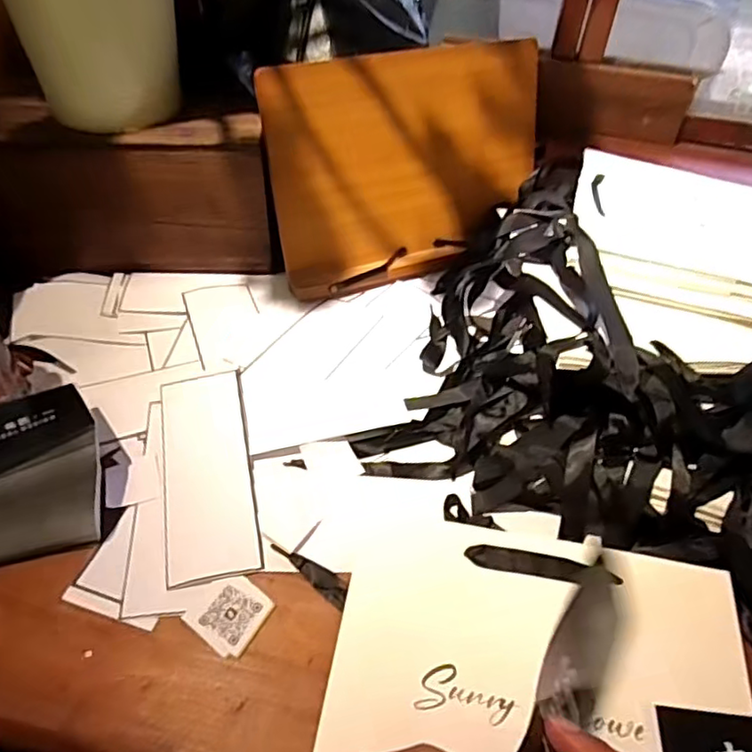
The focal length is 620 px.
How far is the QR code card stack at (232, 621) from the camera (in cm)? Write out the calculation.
Edges: (197, 586), (255, 634)
Physical span ≈ 5.5 cm
Span in the image = √((255 − 197)² + (634 − 586)²) = 75 px
Distance from the camera = focal length × physical span ÷ span in the image = 620 × 5.5 ÷ 75 = 45.5 cm
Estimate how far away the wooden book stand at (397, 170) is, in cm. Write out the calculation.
Edges: (268, 170), (532, 170)
Physical span ≈ 29.4 cm
Span in the image = 532 − 268 = 264 px
Distance from the camera = focal length × physical span ÷ span in the image = 620 × 29.4 ÷ 264 = 69.0 cm
